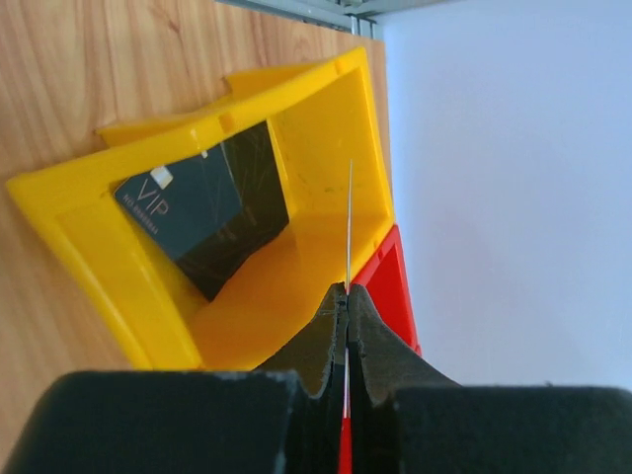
Q: Is the camera closer to the point at (295, 173) than to the point at (495, 24)? True or false?
A: true
Q: Estimate the camera's range to the point at (165, 98). In millimeters, please.
A: roughly 233 mm
Q: From the viewpoint of this shot, is the point at (610, 329) under 900 mm away? True or false?
A: true
Q: Tell me whether the point at (71, 94) is closer to the camera than the point at (348, 71). True or false?
A: true
Q: How far is the point at (146, 231) from where the picture was taken in millimeters?
A: roughly 217 mm
Q: Judging from the image, how far is the point at (610, 329) from the point at (165, 98) in millimeters?
A: roughly 461 mm
